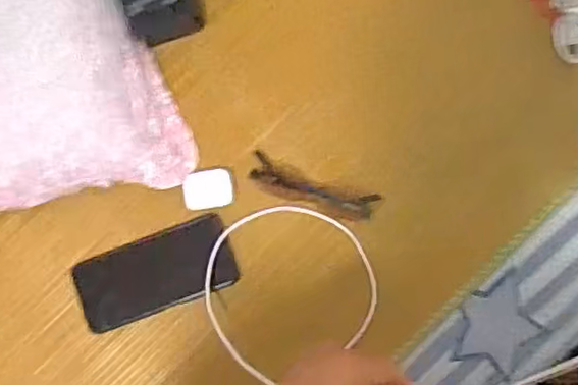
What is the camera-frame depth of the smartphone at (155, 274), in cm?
66.9
